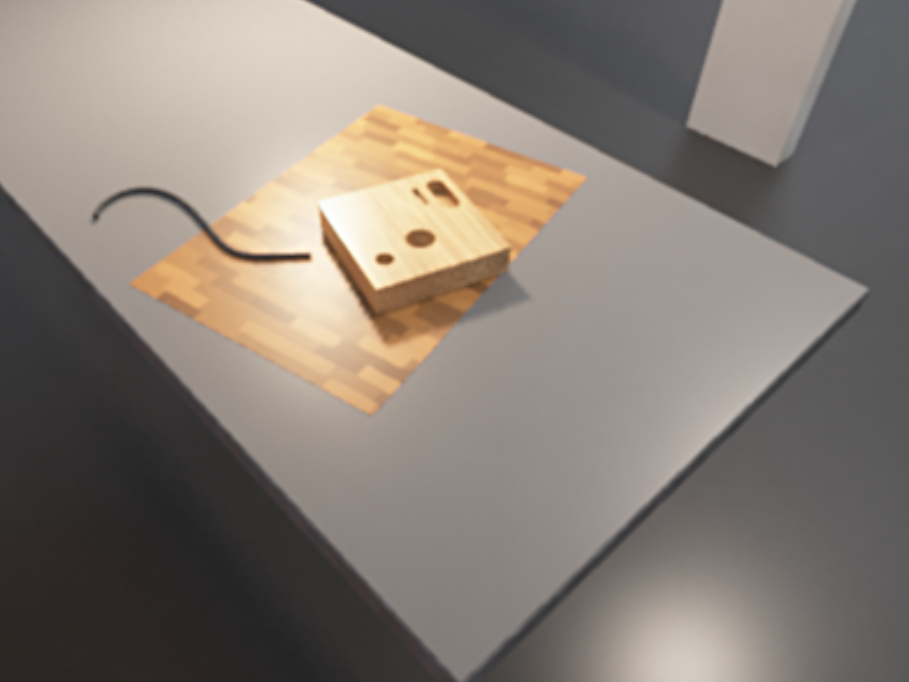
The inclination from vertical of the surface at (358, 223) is 90°.
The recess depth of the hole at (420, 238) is 2.1 centimeters.
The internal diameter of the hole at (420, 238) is 2.9 centimeters.
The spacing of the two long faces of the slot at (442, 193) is 2.1 centimeters.
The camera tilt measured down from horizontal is 46°.
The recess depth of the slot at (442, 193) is 1.3 centimeters.
